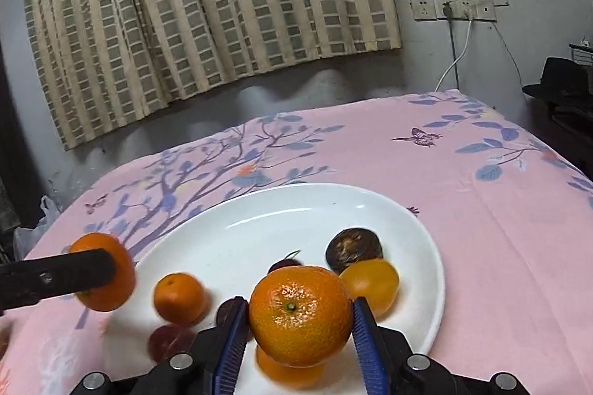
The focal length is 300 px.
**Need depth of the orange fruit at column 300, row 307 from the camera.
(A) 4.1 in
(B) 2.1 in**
A

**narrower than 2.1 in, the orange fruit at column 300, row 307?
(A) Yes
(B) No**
A

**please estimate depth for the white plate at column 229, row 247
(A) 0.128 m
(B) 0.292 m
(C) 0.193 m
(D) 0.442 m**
B

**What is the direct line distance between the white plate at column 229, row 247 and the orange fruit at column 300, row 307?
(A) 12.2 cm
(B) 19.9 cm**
B

